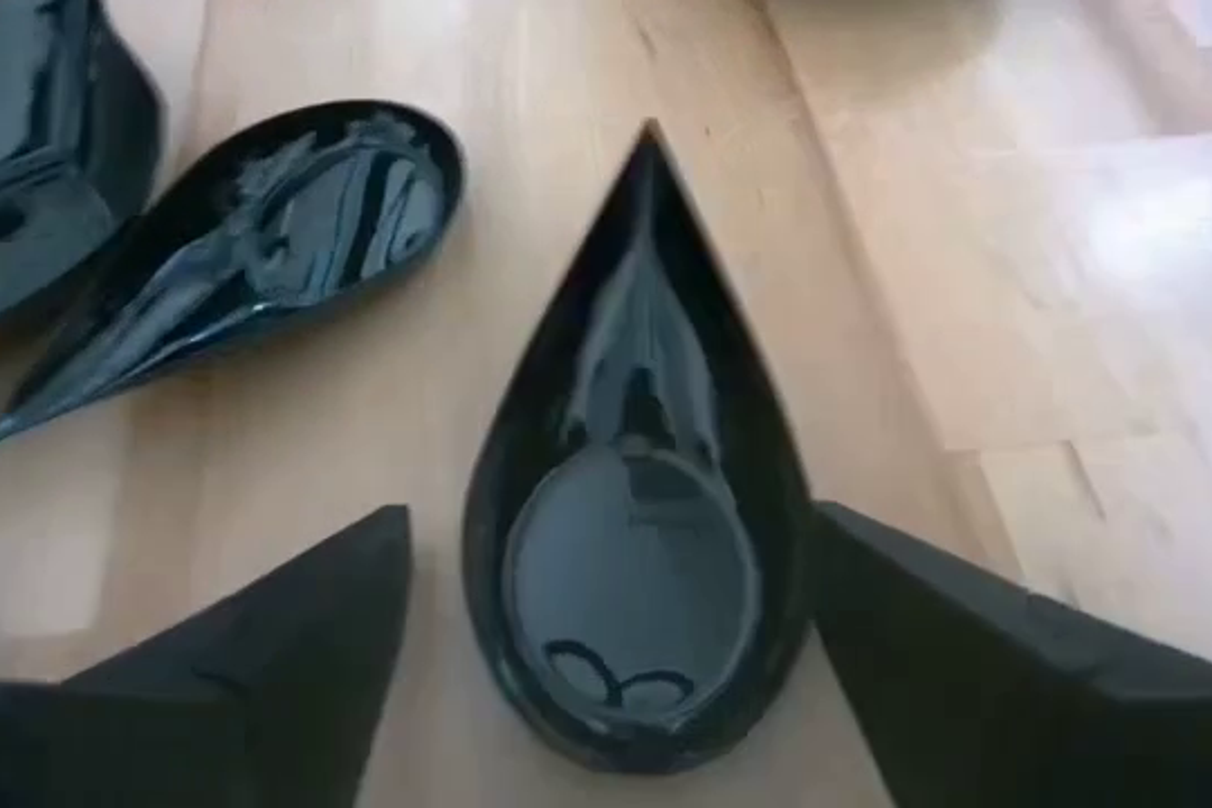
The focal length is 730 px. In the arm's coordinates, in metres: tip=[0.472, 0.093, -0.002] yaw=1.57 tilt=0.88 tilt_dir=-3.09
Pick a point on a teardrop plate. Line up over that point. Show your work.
Teardrop plate: at (643, 494)
Spot straight below the gripper: (614, 533)
Error right in the image ≈ 0.004 m
Error up in the image ≈ 0.002 m
Image right, in the arm's axes = (cos(yaw), sin(yaw)) = (cos(1.57), sin(1.57)) = (0.001, 1.000)
Image up, in the arm's axes = (-sin(yaw), cos(yaw)) = (-1.000, 0.001)
Move = error right · image right + error up · image up = 0.004 · (0.001, 1.000) + 0.002 · (-1.000, 0.001) = (-0.002, 0.004) m
New position = tip + move = (0.472, 0.093) + (-0.002, 0.004) = (0.470, 0.097) m
Length of the move = √((-0.002)² + 0.004²) = 0.004 m
Lined up before moving (within 0.02 m)? 0.004 < 0.02, so yes
